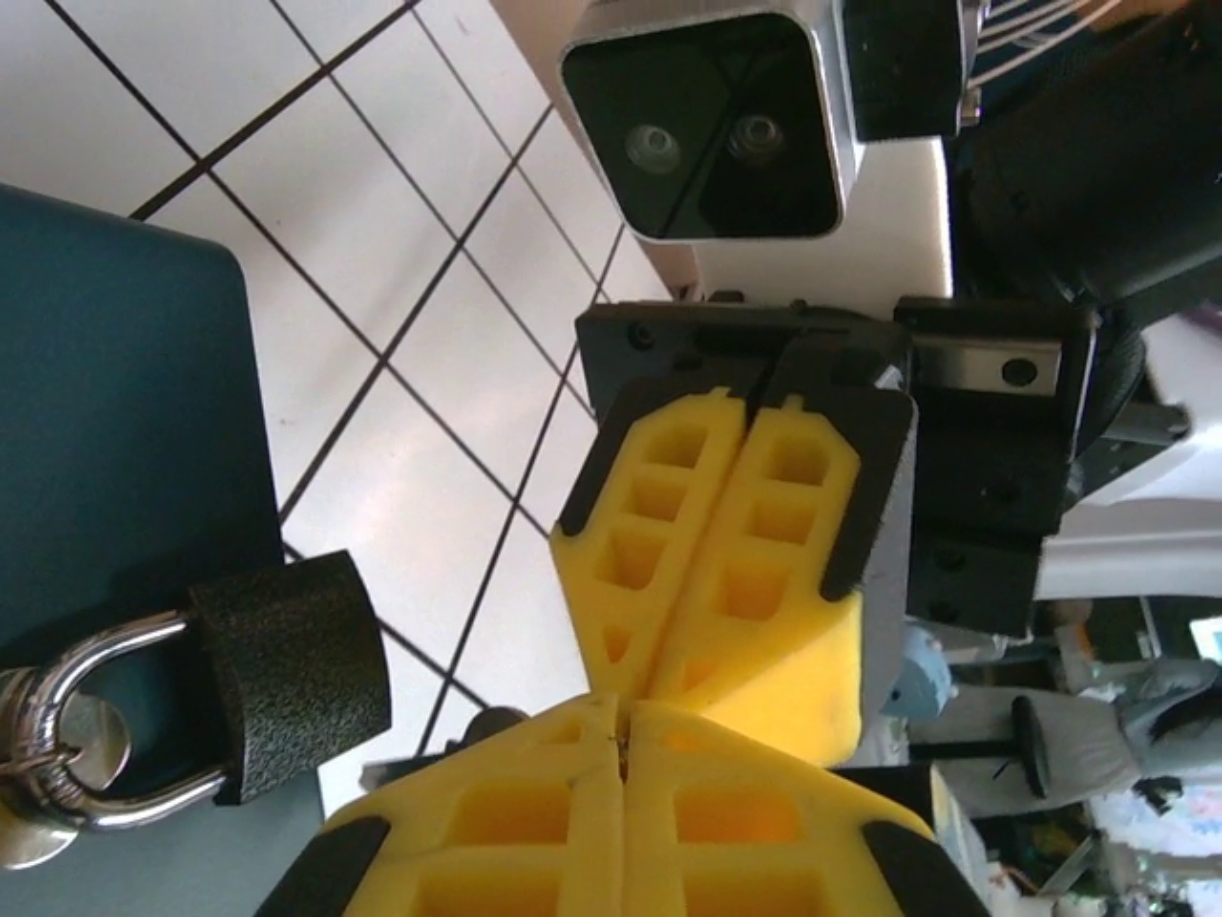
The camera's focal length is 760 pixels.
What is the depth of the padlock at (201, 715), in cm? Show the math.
Actual span ≈ 2.8 cm
Endpoints: (156, 616), (241, 801)
Span in pixels = √((241 - 156)² + (801 - 616)²) = 204 px
Depth = focal length × actual span / span in pixels = 760 × 2.8 / 204 = 10.4 cm
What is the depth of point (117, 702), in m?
0.100
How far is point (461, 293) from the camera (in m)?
0.392
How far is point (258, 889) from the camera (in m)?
0.111
